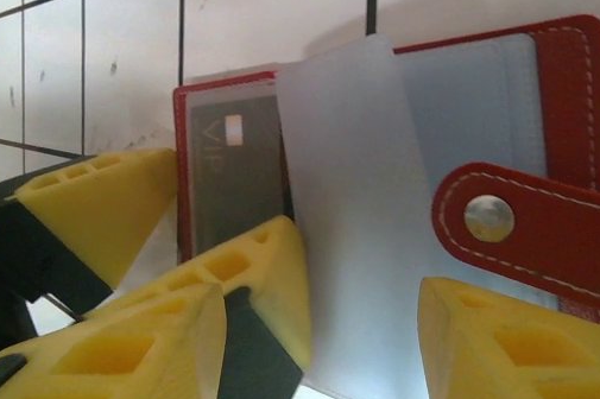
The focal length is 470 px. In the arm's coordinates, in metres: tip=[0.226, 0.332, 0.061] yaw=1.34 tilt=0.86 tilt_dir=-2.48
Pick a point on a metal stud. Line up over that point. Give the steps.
Metal stud: at (488, 219)
Going straight down, the gripper lands at: (416, 269)
Offset right in the image ≈ 0.020 m
Offset up in the image ≈ 0.014 m
Image right, in the arm's axes = (cos(yaw), sin(yaw)) = (cos(1.34), sin(1.34)) = (0.229, 0.973)
Image up, in the arm's axes = (-sin(yaw), cos(yaw)) = (-0.973, 0.229)
Move = offset right · image right + offset up · image up = 0.020 · (0.229, 0.973) + 0.014 · (-0.973, 0.229) = (-0.009, 0.023) m
New position = tip + move = (0.226, 0.332) + (-0.009, 0.023) = (0.217, 0.355) m
Distance to move = √((-0.009)² + 0.023²) = 0.025 m
Lined up before the move (within 0.02 m)? 0.025 ≥ 0.02, so no
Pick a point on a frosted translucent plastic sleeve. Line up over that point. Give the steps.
Frosted translucent plastic sleeve: at (346, 200)
Going straight down, the gripper lands at: (416, 269)
Offset right in the image ≈ -0.019 m
Offset up in the image ≈ 0.016 m
Image right, in the arm's axes = (cos(yaw), sin(yaw)) = (cos(1.34), sin(1.34)) = (0.229, 0.973)
Image up, in the arm's axes = (-sin(yaw), cos(yaw)) = (-0.973, 0.229)
Move = offset right · image right + offset up · image up = -0.019 · (0.229, 0.973) + 0.016 · (-0.973, 0.229) = (-0.020, -0.015) m
New position = tip + move = (0.226, 0.332) + (-0.020, -0.015) = (0.206, 0.317) m
Distance to move = √((-0.020)² + (-0.015)²) = 0.025 m
Lined up before the move (within 0.02 m)? 0.025 ≥ 0.02, so no
